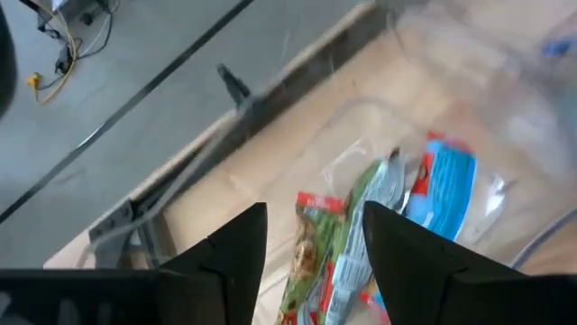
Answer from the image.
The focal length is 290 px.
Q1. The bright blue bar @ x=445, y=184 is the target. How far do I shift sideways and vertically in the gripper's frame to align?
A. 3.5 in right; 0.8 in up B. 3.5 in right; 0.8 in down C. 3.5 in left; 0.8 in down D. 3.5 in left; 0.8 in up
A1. B. 3.5 in right; 0.8 in down

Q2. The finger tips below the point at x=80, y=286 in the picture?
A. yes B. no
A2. B. no

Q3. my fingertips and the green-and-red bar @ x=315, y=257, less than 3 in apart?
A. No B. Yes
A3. A. No

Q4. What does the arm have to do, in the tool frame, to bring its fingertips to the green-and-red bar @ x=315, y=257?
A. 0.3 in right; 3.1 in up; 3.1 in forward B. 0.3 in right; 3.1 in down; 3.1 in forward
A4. B. 0.3 in right; 3.1 in down; 3.1 in forward

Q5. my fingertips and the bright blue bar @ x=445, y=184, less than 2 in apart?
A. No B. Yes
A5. A. No

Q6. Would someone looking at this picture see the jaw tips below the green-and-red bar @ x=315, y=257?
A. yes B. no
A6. B. no

